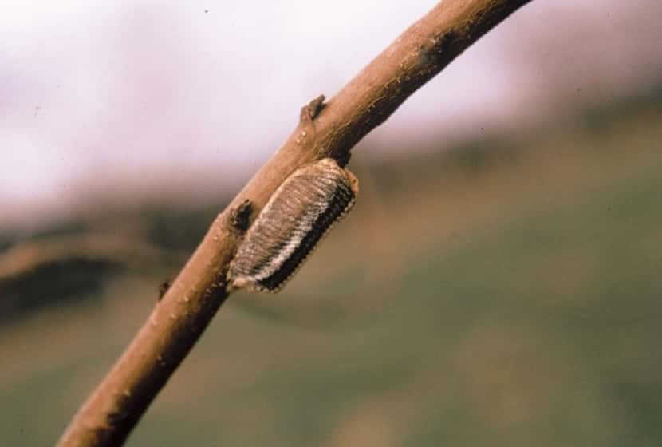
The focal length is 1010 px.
the praying mantis egg case at x=292, y=225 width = 1 cm
